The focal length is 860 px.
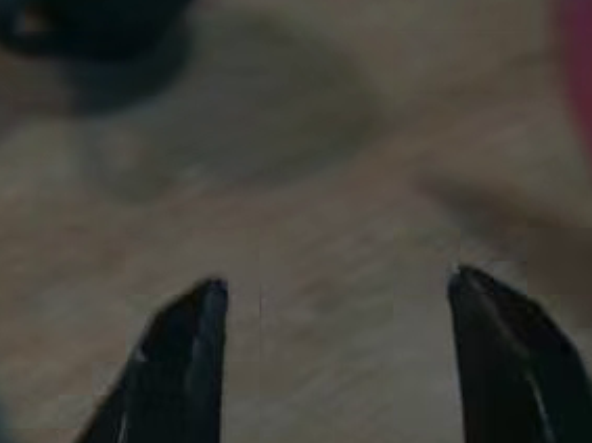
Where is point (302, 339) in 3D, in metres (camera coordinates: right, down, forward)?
(0.001, 0.032, 0.236)

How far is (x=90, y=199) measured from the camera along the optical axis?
0.26 m

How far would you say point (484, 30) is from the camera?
357mm

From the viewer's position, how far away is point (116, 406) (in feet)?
0.25

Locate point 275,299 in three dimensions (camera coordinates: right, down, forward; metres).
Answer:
(-0.006, 0.022, 0.243)

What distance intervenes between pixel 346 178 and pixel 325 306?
54mm

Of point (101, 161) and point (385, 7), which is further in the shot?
point (385, 7)

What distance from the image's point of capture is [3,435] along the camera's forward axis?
201mm

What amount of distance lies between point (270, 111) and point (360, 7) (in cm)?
8.4

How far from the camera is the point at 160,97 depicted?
292 mm

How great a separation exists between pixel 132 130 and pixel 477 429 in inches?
8.20

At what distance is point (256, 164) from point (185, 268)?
0.05 meters

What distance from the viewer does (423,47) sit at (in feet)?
1.12

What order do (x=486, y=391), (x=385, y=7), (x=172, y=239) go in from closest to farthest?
1. (x=486, y=391)
2. (x=172, y=239)
3. (x=385, y=7)

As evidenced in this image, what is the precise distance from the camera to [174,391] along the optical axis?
0.256ft

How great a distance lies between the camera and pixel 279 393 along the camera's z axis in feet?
0.73

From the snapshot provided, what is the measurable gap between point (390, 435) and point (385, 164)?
10.3 cm

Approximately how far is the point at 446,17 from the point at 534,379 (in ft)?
0.99

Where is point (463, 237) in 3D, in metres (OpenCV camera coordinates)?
(0.053, 0.005, 0.272)

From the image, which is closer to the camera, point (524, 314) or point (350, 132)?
point (524, 314)

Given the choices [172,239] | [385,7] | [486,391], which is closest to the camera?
[486,391]

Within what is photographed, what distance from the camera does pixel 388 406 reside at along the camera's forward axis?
226 millimetres
